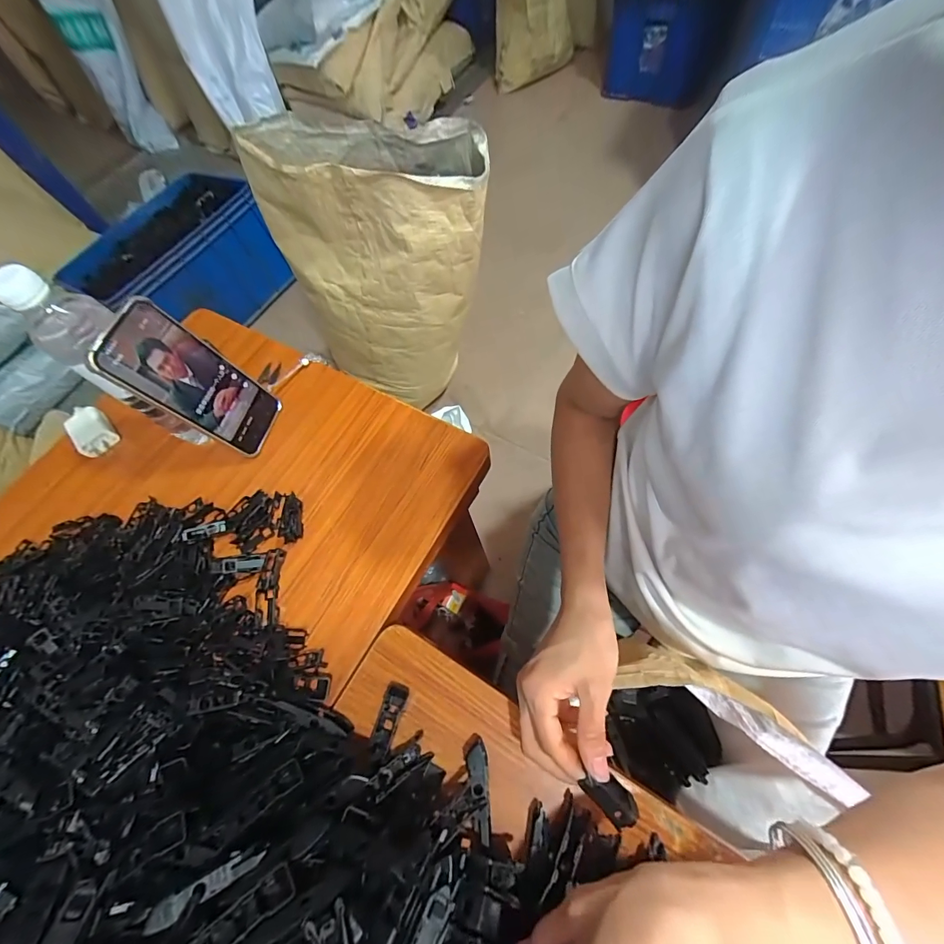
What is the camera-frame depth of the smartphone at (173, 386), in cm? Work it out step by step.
Opposite edges: (108, 328), (273, 424)
True size parallel to the image plane ~ 19.4 cm
Size in pixels = sqrt((273 - 108)**2 + (424 - 328)**2) = 191 px
Focal length ~ 400 px
Depth = focal length * true size / size in pixels = 400 * 19.4 / 191 = 40.6 cm
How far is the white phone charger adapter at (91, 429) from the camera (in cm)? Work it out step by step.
Opposite edges: (75, 408), (107, 453)
True size parallel to the image plane ~ 6.7 cm
Size in pixels = sqrt((107 - 75)**2 + (453 - 408)**2) = 55 px
Depth = focal length * true size / size in pixels = 400 * 6.7 / 55 = 48.7 cm
